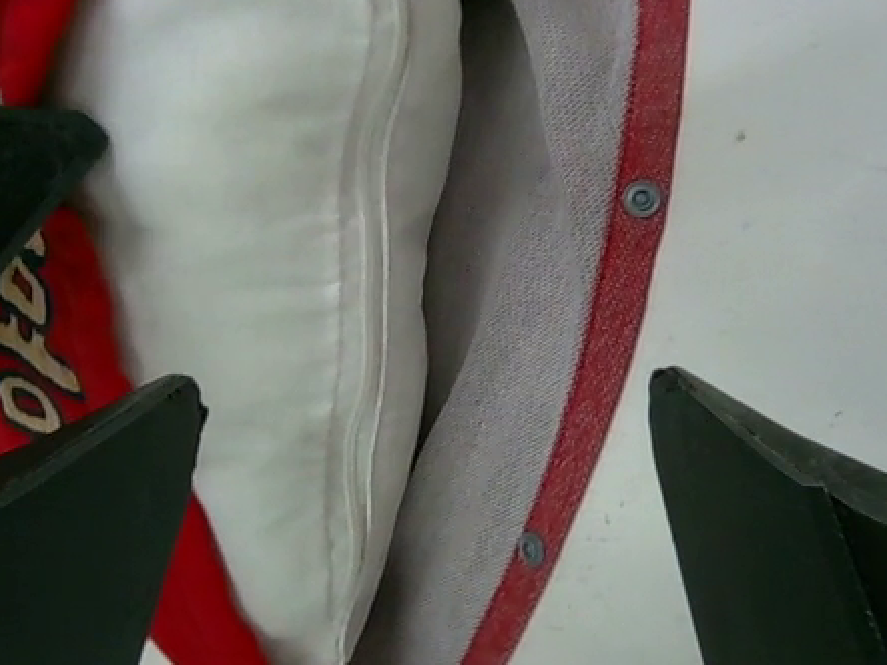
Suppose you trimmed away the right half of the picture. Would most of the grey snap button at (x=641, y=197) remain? No
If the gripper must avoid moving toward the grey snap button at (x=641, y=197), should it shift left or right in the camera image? Left
